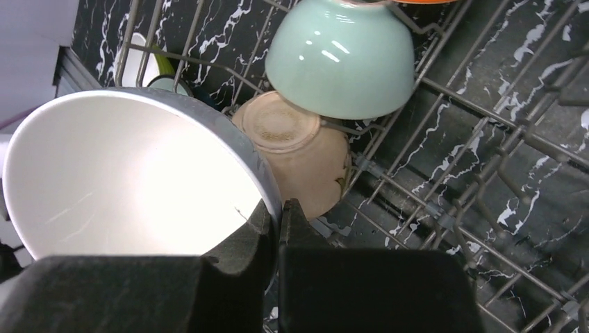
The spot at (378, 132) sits 30 centimeters from the camera.
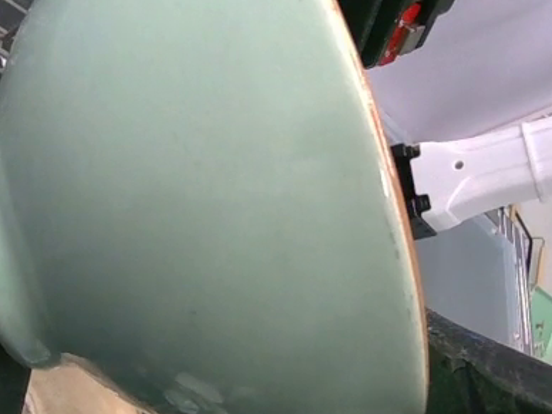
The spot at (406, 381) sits 8 centimeters from the camera.
